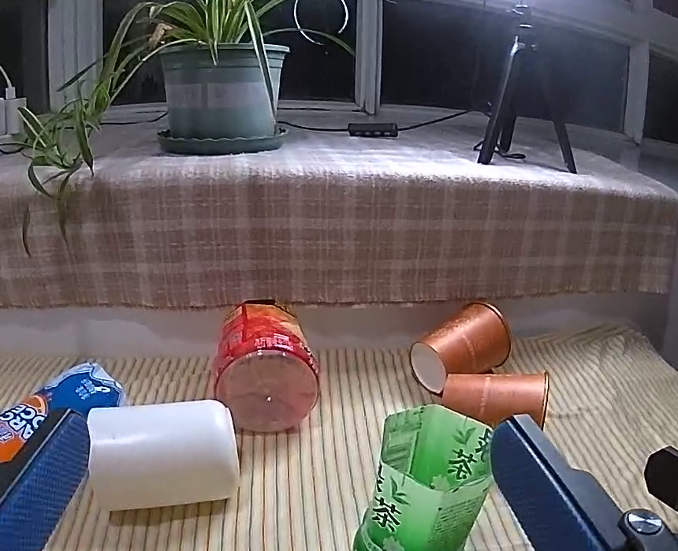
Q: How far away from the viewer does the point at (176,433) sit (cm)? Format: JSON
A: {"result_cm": 28}
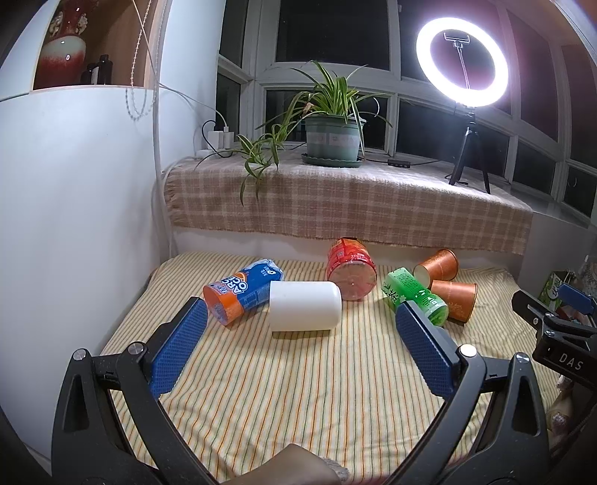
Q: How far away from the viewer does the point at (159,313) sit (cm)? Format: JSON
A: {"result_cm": 32}
